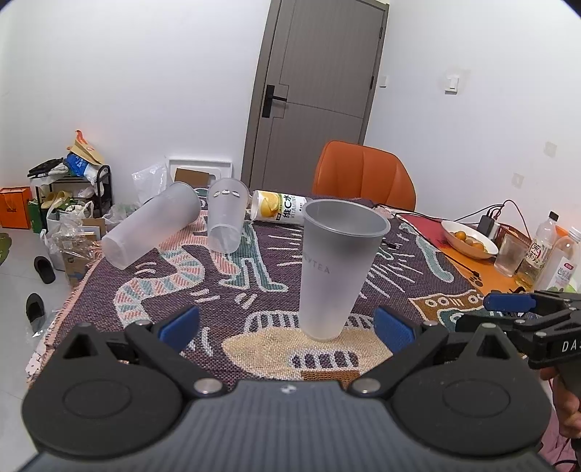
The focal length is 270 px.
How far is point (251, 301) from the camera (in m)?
0.33
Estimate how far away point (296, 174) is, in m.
1.91
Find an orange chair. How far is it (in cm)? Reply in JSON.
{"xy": [363, 174], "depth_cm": 104.1}
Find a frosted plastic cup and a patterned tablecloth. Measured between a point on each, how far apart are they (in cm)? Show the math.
Frosted plastic cup: at (336, 269), depth ≈ 23.3 cm
Patterned tablecloth: at (224, 297), depth ≈ 32.9 cm
Gap across the image ≈ 13.0 cm
Depth gap = 32.9 − 23.3 = 9.6 cm
Straight-line distance = √(gap across the image² + depth gap²) = √(13.0² + 9.6²) = 16.2 cm
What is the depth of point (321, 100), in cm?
168.3
